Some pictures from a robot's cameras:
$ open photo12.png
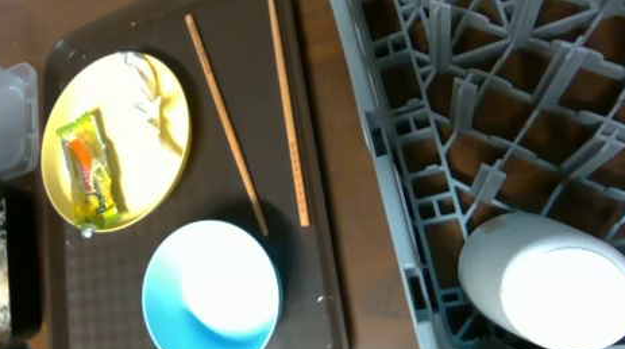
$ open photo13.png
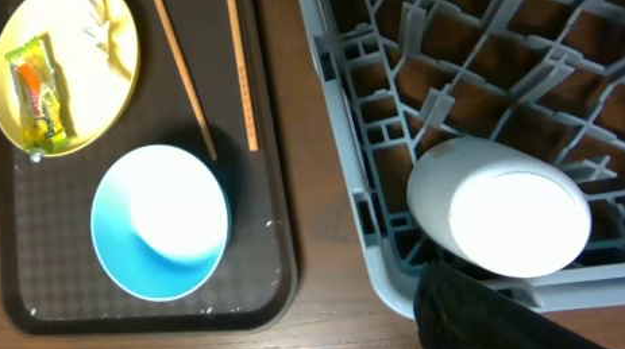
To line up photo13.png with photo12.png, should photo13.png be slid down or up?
down

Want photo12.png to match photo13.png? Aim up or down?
down

